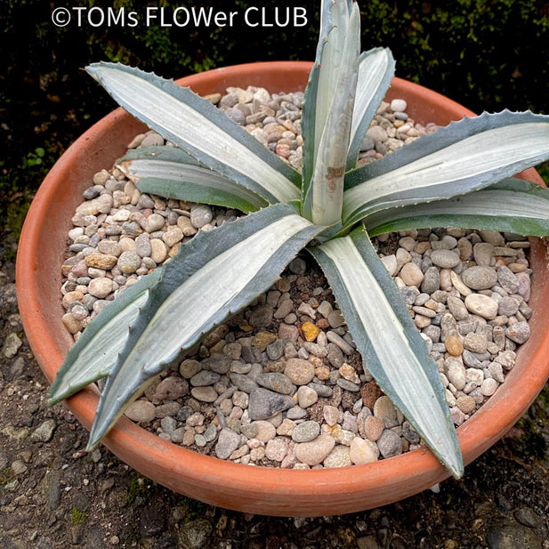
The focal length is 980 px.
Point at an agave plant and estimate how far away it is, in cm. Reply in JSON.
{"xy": [308, 217], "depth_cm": 52.6}
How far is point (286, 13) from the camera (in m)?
0.671
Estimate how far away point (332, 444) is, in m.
0.483
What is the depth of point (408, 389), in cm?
46.8
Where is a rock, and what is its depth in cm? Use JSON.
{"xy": [267, 403], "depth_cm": 49.5}
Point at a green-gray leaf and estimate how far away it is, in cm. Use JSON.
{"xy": [326, 61], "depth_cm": 52.6}
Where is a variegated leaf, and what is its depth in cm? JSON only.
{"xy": [457, 160], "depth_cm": 53.6}
